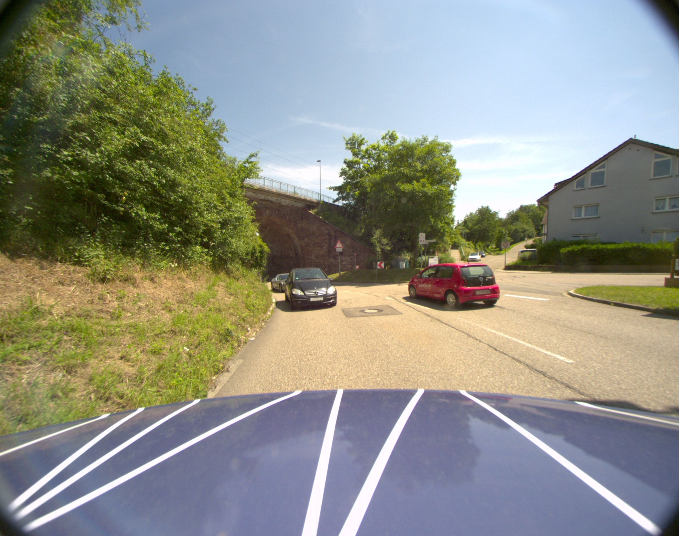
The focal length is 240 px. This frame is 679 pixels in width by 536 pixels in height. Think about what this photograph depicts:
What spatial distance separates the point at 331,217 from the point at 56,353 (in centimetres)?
2651

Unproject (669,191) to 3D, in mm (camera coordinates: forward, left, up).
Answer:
(19264, -26570, 6401)

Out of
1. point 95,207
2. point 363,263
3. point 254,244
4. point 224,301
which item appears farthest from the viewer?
point 363,263

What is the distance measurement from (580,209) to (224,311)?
106ft

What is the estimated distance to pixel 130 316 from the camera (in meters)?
3.84

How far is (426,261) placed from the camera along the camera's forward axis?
832 inches

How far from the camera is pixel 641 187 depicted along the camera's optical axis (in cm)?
2028

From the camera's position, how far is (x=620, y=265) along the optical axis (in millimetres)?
18261

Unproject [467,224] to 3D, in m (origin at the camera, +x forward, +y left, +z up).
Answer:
(75.39, -40.10, 14.70)

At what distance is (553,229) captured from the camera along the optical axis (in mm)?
24609

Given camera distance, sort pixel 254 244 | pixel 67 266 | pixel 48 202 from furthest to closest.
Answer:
pixel 254 244 → pixel 48 202 → pixel 67 266

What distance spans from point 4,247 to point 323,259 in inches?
966

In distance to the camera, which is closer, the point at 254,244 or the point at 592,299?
the point at 592,299

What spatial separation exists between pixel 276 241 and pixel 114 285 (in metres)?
28.8

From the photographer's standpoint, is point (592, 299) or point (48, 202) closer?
point (48, 202)

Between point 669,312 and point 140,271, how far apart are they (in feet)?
40.9

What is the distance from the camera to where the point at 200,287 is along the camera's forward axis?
6.72 metres

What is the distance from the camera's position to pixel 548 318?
21.8 feet

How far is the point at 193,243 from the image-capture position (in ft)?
24.6

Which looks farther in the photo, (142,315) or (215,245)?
(215,245)

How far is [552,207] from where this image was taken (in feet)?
80.4

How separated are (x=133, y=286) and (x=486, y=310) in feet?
27.2

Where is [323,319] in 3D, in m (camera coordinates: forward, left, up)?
(7.71, 0.57, -1.58)
